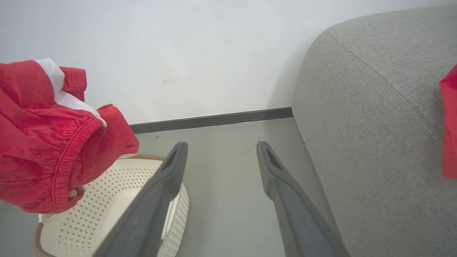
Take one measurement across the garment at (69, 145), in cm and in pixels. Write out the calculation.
Physical span ≈ 19.4 cm
Edge pixels: (69, 67), (69, 208)
Span in the image = 208 - 67 = 141 px
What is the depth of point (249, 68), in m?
0.52
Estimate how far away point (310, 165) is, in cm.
52.1
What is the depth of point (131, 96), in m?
0.61
